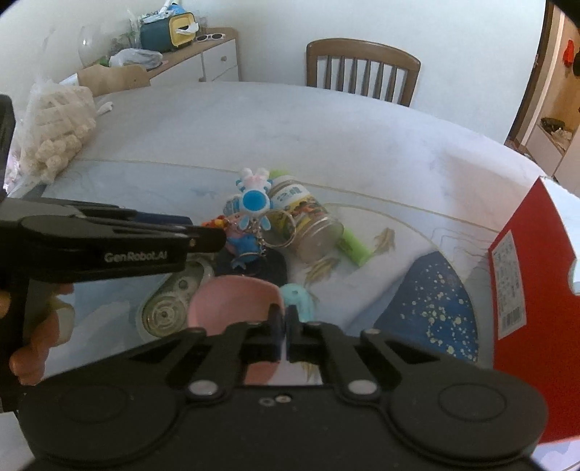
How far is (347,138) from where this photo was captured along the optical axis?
1.146ft

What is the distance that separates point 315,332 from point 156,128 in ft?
1.422

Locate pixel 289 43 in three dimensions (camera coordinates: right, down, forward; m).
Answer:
(0.022, -0.846, 0.881)

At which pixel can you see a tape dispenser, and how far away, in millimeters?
[170,300], 191 millimeters

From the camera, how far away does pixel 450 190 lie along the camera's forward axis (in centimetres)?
29.1

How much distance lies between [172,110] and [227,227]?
36.3cm

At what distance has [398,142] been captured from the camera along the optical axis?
1.148 feet

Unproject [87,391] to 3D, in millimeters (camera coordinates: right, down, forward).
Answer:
(-47, 34, 45)

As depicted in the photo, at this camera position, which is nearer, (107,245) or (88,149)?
(107,245)

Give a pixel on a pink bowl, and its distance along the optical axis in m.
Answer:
(232,300), 0.149 m

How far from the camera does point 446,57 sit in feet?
2.356

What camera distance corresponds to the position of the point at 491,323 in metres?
0.187

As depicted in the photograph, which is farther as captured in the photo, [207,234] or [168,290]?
[168,290]

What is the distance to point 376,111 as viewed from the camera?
1.342 ft

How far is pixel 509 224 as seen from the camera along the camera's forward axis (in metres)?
0.195

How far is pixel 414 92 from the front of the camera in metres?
0.900

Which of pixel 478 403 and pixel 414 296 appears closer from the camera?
pixel 478 403

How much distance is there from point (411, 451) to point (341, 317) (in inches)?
6.54

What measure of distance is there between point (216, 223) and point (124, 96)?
607 mm
